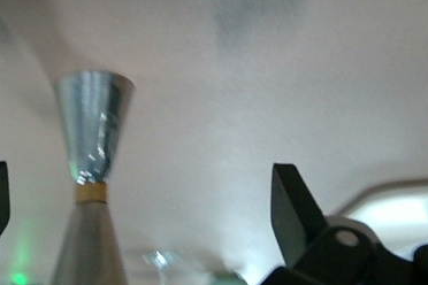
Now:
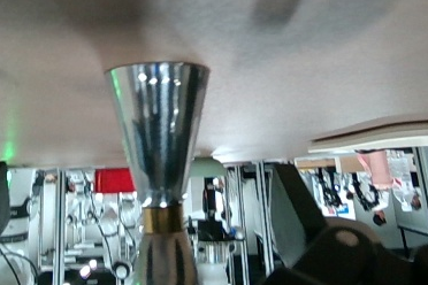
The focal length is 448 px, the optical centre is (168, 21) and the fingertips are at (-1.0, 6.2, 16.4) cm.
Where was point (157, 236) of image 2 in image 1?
[77, 208]
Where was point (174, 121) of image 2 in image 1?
[99, 122]
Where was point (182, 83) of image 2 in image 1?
[104, 90]
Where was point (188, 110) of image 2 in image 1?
[111, 115]
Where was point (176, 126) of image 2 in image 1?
[101, 129]
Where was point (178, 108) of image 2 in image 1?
[103, 114]
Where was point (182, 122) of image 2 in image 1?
[104, 126]
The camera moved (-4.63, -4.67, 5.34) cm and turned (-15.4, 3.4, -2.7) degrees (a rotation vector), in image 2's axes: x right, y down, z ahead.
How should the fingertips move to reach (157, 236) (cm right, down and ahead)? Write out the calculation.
Match in image 1: (77, 208)
Lens distortion: small
Corrected for the turn = (77, 208) rotated by (15.4, -3.4, 2.7) degrees = (51, 75)
Disparity in y = 75 - 236 = -161 px
Pixels from centre = 75 - 21 = 54 px
Depth = (focal length × move down - pixels from centre × move ahead) / disparity = (448 × (-4.67) - 54 × 5.34) / (-161) = (-2092.16 - 288.36) / (-161) = -2380.52 / (-161) = 14.8 cm
Right of the camera = (x - centre x) × depth / focal length = (157 - 168) × 14.8 / 448 = -0.4 cm
Down from the camera = (y - centre y) × depth / focal length = (236 - 21) × 14.8 / 448 = 7.1 cm
Offset = (right, down, depth) - fingertips = (-0.4, 7.1, 14.8) - (-1.0, 6.2, 16.4) = (0.6, 0.9, -1.6) cm
Between the fingers? yes
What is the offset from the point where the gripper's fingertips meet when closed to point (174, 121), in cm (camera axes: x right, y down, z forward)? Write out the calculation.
Match in image 1: (99, 122)
Lens distortion: small
Corrected for the turn = (99, 122) rotated by (15.4, -3.4, 2.7) degrees = (71, -4)
Disparity in y = -4 - 121 = -125 px
Pixels from centre = -4 - 21 = -25 px
Depth = (focal length × move down - pixels from centre × move ahead) / disparity = (448 × (-4.67) - (-25) × 5.34) / (-125) = (-2092.16 - (-133.5)) / (-125) = -1958.66 / (-125) = 15.7 cm
Right of the camera = (x - centre x) × depth / focal length = (174 - 168) × 15.7 / 448 = 0.2 cm
Down from the camera = (y - centre y) × depth / focal length = (121 - 21) × 15.7 / 448 = 3.5 cm
Offset = (right, down, depth) - fingertips = (0.2, 3.5, 15.7) - (-1.0, 6.2, 16.4) = (1.2, -2.7, -0.7) cm
Between the fingers? no
